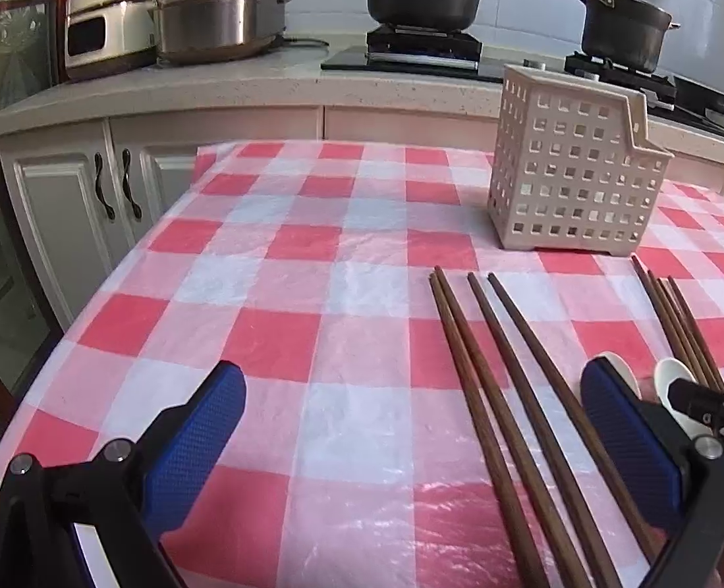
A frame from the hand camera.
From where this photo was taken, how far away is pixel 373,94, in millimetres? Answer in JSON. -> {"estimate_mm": 488}
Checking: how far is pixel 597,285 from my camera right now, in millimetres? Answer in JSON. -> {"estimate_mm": 290}
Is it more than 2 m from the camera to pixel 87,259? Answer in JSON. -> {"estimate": false}
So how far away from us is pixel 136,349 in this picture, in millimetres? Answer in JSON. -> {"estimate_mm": 233}
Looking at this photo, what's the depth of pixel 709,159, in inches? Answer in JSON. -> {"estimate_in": 18.7}
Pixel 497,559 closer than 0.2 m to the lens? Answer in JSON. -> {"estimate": true}
